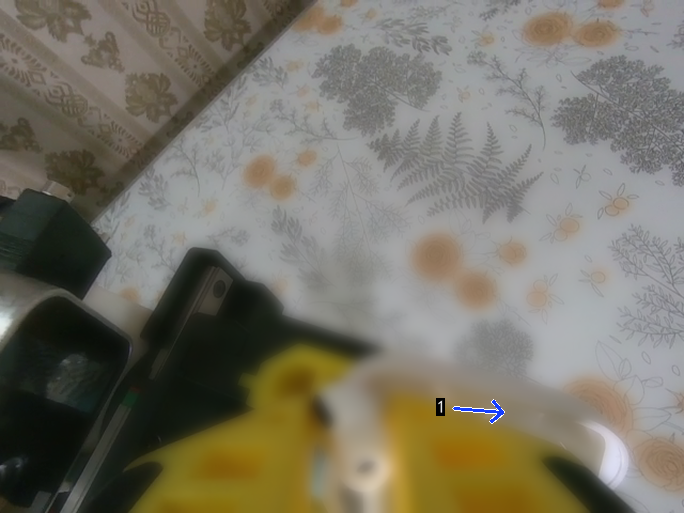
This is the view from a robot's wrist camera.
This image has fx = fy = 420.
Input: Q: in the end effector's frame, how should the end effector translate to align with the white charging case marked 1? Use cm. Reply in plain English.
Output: To line the gripper up with the white charging case marked 1, it should move 3.2 cm right and 0.6 cm up.
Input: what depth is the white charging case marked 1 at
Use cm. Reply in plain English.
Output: From where the picture was taken, the white charging case marked 1 is about 8.7 cm away.
